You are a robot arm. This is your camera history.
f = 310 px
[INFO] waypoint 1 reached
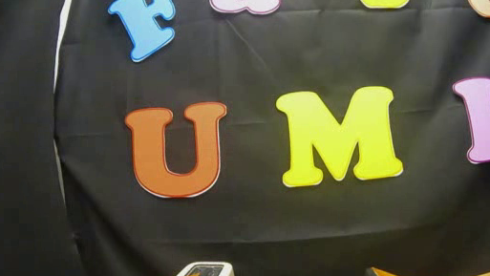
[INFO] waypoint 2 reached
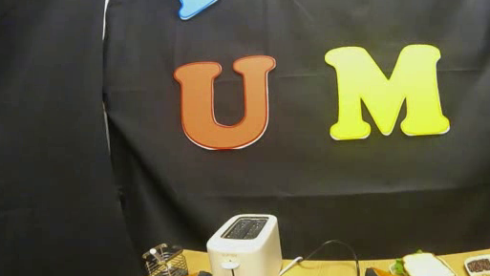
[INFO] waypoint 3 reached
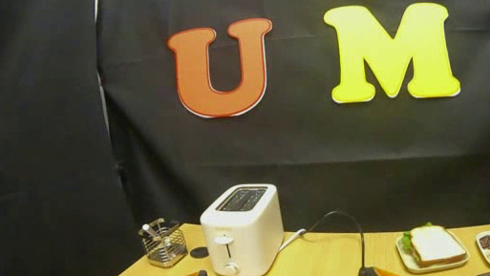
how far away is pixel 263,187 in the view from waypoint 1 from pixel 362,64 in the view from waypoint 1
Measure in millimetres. Roughly 467mm.
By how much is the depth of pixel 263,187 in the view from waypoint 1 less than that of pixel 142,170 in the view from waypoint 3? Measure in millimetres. 120mm.
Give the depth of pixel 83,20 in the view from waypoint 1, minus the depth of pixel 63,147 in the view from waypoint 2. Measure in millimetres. 143mm.
